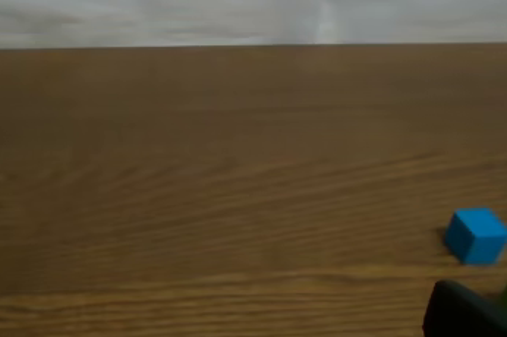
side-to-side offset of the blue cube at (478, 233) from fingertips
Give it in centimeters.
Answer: 17.9 centimeters to the right
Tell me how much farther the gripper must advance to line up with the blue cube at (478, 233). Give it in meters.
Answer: approximately 0.192 meters
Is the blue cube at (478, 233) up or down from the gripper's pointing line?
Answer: down
